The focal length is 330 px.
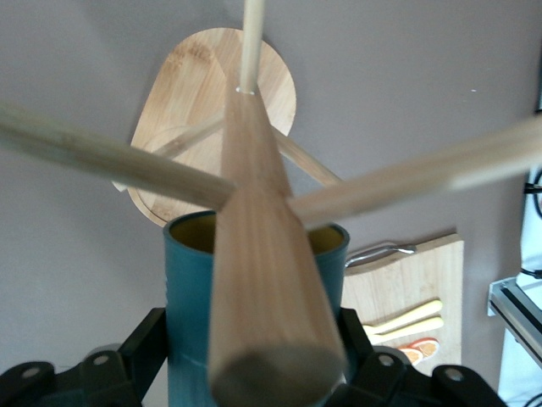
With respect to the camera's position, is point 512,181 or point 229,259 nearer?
point 229,259

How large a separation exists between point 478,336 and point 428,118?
43.7 centimetres

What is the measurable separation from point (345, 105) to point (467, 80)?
0.418 feet

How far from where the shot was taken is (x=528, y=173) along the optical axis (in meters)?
0.40

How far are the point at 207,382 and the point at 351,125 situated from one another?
286 millimetres

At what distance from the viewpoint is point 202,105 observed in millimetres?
302

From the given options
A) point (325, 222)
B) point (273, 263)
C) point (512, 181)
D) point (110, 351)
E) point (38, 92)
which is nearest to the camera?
point (273, 263)

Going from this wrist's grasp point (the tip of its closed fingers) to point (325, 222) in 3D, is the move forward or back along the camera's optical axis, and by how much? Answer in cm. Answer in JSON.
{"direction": "back", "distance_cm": 7.4}

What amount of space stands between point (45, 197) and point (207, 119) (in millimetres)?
194

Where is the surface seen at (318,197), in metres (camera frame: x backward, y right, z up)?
(-0.090, 0.012, 0.003)

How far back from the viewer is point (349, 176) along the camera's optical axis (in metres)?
0.37

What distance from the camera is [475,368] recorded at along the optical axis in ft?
2.06

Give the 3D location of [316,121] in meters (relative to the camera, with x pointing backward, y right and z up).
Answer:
(-0.332, 0.043, 0.086)

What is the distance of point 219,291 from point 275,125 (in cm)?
27.1

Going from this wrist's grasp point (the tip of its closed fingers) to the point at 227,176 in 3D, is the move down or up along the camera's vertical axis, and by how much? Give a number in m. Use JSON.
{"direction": "up", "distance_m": 0.072}

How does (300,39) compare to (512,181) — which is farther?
(512,181)

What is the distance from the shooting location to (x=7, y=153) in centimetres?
31.3

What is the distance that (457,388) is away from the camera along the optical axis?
0.306 ft

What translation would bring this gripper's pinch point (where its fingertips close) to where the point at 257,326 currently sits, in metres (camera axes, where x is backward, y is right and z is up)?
(0.107, 0.008, 0.041)

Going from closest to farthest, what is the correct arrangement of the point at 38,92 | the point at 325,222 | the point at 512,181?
1. the point at 325,222
2. the point at 38,92
3. the point at 512,181

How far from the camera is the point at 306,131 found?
0.34 m

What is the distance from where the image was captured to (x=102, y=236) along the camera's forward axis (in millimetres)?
375

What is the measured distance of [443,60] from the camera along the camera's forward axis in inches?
12.41

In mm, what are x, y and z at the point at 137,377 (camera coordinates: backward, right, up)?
(-119, -50, -63)

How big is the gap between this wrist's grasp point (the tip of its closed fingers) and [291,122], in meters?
0.22

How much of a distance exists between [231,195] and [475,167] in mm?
62

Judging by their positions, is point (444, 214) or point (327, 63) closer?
point (327, 63)
